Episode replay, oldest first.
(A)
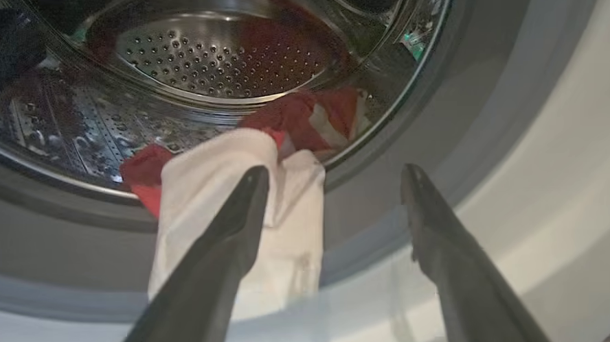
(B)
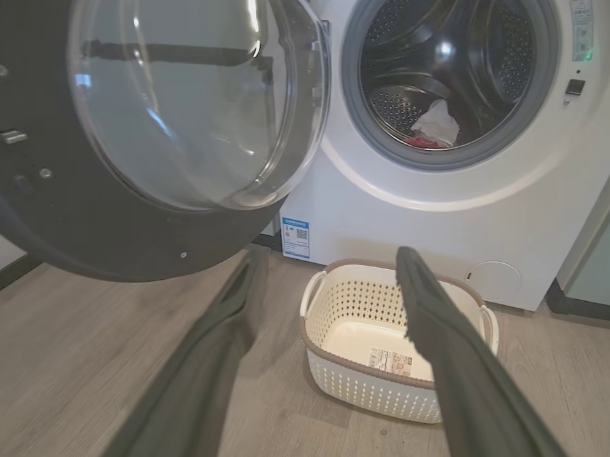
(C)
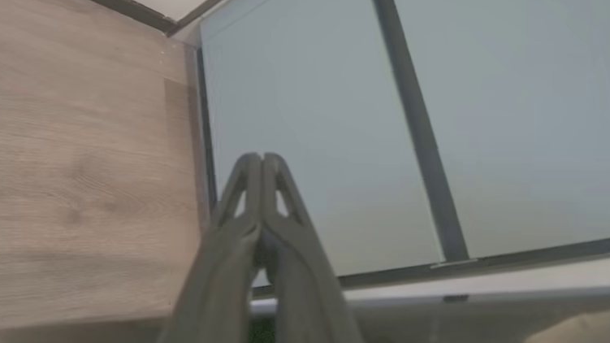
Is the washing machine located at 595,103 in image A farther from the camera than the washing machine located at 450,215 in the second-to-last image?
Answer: Nope
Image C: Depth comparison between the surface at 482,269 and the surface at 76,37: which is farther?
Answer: The surface at 76,37
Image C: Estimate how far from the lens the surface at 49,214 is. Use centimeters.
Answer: Around 58.8 centimetres
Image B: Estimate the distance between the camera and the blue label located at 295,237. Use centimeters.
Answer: Around 80.8 centimetres
